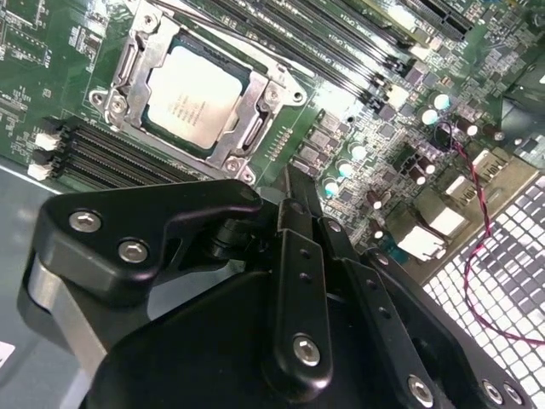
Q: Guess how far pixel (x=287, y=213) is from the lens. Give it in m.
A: 0.115
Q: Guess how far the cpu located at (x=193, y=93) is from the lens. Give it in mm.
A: 176
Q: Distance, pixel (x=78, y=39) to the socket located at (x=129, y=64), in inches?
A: 1.2
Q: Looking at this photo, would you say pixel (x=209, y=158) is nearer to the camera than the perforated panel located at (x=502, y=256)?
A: No.
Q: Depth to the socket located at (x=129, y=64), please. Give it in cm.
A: 17.1
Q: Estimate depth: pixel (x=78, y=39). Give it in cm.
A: 17.2
